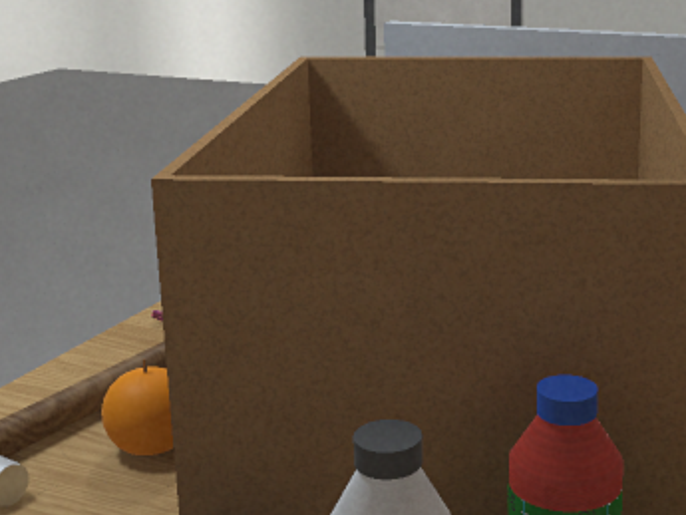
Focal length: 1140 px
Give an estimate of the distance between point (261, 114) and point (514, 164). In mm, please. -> 261 mm
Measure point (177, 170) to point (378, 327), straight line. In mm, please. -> 140 mm
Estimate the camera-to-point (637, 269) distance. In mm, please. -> 586 mm
